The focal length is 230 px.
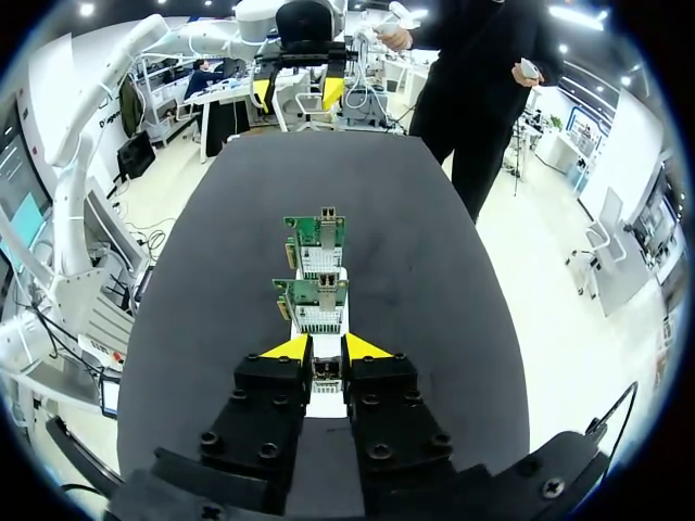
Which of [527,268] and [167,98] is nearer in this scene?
[527,268]

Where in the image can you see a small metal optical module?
(327, 372)

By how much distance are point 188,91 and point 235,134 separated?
1311mm

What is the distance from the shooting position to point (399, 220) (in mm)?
437

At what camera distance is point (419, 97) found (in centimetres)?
75.0

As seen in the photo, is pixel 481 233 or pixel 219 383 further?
pixel 481 233

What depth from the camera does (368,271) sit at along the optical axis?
0.367m

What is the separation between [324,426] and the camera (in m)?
0.227

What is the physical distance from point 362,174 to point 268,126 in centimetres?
251.5

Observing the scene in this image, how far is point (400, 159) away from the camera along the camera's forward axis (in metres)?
0.583

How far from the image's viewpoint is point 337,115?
7.674ft

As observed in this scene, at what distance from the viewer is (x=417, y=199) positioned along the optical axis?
47.9 centimetres

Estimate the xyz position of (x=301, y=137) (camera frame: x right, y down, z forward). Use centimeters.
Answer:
(-10.6, -37.0, 66.1)

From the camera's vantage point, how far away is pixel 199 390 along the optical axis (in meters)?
0.240

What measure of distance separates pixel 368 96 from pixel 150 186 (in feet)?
8.480

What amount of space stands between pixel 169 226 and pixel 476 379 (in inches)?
79.61

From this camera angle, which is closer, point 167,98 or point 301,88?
point 301,88

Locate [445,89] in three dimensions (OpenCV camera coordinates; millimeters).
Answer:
(407, -601, 609)
